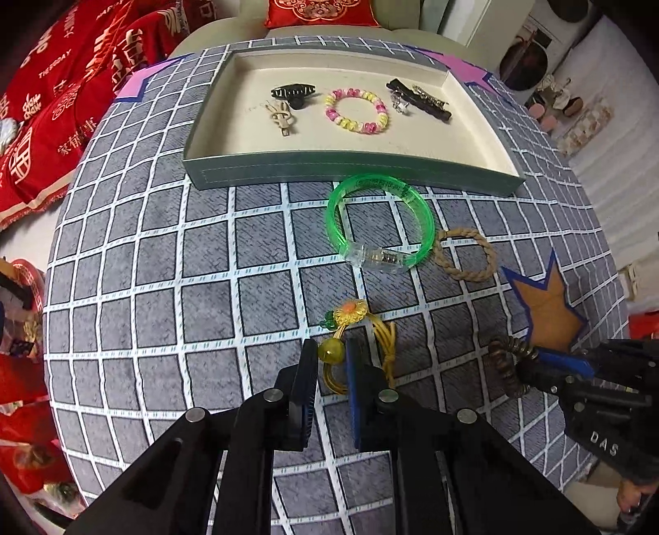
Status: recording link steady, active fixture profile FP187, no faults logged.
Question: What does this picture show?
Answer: It shows black grippers over a table with a checked cloth, where hair accessories and bracelets lie in and around a shallow box.

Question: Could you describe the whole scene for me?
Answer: A table covered with a grey and white checked cloth holds a shallow open box with hair clips and a beaded bracelet in it, while a green bangle and some hair ties lie on the cloth. Black gripper jaws reach in from the bottom, and another black gripper is at the right. Red fabric with gold patterns is at the upper left, and a washing machine shows at the upper right.

Question: Guess how far the checked cloth at [165, 287] is from the lens.
Answer: 14.2 centimetres.

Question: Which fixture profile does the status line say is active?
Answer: Profile FP187

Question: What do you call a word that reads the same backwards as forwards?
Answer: It is called a palindrome.

Question: From the spot at pixel [206, 427], how far is the spot at pixel [537, 266]?
Answer: 27.8 centimetres.

Question: is the camera less than 30 centimetres away from the tray at [354, 168]
Answer: Yes.

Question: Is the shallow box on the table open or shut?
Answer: It is open, with its contents in view.

